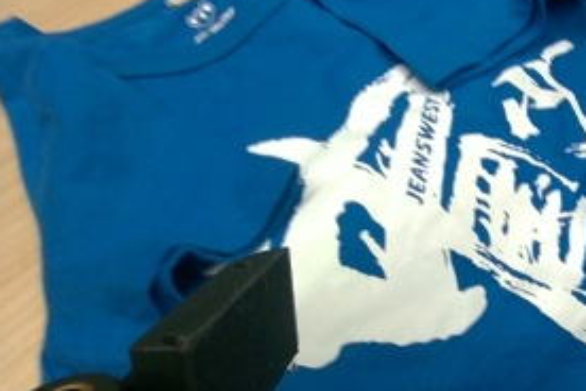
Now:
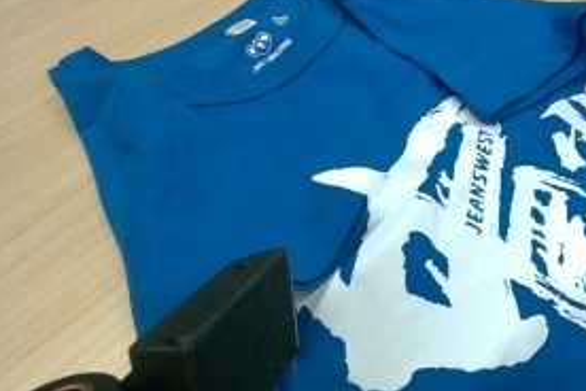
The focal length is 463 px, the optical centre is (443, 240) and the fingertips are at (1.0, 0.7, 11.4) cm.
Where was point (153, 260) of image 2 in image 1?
[69, 233]
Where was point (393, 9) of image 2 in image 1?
out of view
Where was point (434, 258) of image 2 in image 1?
[370, 228]
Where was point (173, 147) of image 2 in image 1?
[97, 118]
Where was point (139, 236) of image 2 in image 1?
[56, 209]
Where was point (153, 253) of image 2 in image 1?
[70, 226]
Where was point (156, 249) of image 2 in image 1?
[72, 222]
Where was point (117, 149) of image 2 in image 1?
[42, 122]
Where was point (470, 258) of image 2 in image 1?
[409, 228]
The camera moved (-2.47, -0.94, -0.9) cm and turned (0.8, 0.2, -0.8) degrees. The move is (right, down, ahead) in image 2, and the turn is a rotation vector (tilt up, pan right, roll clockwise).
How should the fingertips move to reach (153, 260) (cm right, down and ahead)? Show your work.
Same point in image 1: (69, 233)
Lens distortion: small
With the camera's turn undone = (69, 233) rotated by (-0.8, -0.2, 0.8) degrees = (66, 234)
Disparity in x = 66 - 153 = -87 px
Pixels from centre = 66 - 443 = -377 px
Depth = (focal length * move right - pixels from centre * move ahead) / disparity = (463 * (-2.47) - (-377) * (-0.9)) / (-87) = (-1143.61 - 339.3) / (-87) = -1482.91 / (-87) = 17.0 cm
Right of the camera: about -10.8 cm
Down from the camera: about 0.7 cm
From the fingertips = (right, down, depth) - fingertips = (-10.8, 0.7, 17.0) - (1.0, 0.7, 11.4) = (-11.8, 0.0, 5.6) cm
Between the fingers? no
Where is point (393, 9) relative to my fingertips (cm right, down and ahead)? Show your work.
Same point in image 1: out of view, so can't triangulate
Depth: about 26.1 cm
Right of the camera = (x - centre x) * depth / focal length = (393 - 443) * 26.1 / 463 = -2.8 cm
Down from the camera = (y - centre y) * depth / focal length = (9 - 240) * 26.1 / 463 = -13.0 cm
From the fingertips = (right, down, depth) - fingertips = (-2.8, -13.0, 26.1) - (1.0, 0.7, 11.4) = (-3.8, -13.7, 14.7) cm
Between the fingers? no
